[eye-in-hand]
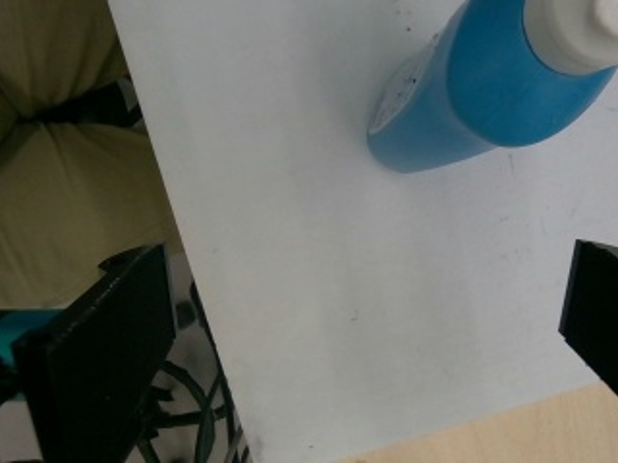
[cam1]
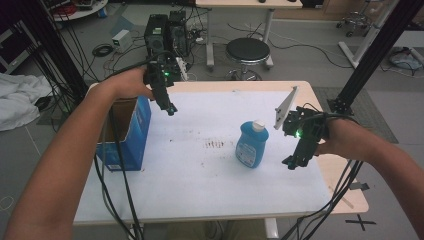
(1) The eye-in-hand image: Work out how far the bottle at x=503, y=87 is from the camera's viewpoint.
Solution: 0.119 m
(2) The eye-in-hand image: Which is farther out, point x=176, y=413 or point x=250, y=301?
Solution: point x=176, y=413
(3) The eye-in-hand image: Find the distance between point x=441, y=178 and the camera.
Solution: 0.292 m
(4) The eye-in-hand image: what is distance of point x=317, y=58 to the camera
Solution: 0.281 m
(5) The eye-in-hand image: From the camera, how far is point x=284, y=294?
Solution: 0.296 m
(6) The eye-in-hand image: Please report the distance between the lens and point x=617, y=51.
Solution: 0.093 m
